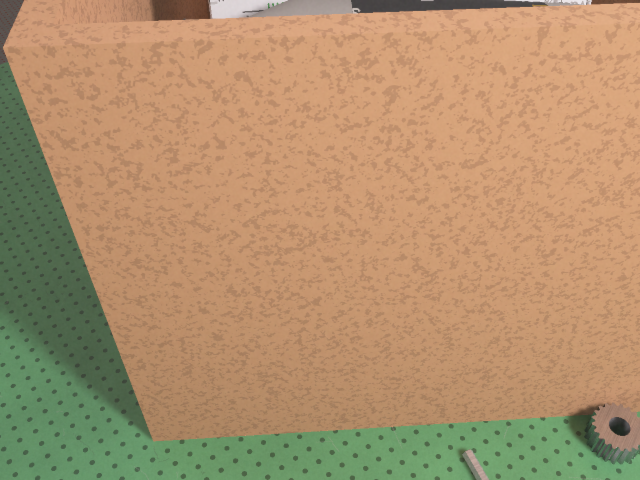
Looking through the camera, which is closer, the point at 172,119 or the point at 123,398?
the point at 172,119

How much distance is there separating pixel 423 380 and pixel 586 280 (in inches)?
3.46

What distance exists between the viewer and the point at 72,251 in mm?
431

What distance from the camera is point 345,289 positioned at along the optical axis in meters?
0.267

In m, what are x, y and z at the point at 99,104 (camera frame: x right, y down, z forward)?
(-0.063, -0.038, 0.198)

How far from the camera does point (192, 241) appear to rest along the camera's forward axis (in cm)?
24.2

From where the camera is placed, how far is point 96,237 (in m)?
0.238

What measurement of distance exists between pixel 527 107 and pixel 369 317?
0.109m

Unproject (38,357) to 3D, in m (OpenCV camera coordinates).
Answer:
(-0.152, 0.064, 0.378)

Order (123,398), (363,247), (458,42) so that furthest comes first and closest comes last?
(123,398) → (363,247) → (458,42)

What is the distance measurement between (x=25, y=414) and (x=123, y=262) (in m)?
0.156

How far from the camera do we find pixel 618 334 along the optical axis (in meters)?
0.301

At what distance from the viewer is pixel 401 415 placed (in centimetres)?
34.1

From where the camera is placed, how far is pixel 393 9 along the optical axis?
0.260 metres

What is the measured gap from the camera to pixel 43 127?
20.3cm

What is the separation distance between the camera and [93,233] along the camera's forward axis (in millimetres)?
236

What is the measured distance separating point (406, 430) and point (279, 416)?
6.5cm

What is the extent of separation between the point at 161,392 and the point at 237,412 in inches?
1.52

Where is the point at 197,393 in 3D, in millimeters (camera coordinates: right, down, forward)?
(-55, 69, 315)

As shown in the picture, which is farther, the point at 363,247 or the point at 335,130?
the point at 363,247

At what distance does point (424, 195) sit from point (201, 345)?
0.380 ft

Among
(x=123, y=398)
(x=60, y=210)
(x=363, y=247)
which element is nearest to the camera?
(x=363, y=247)
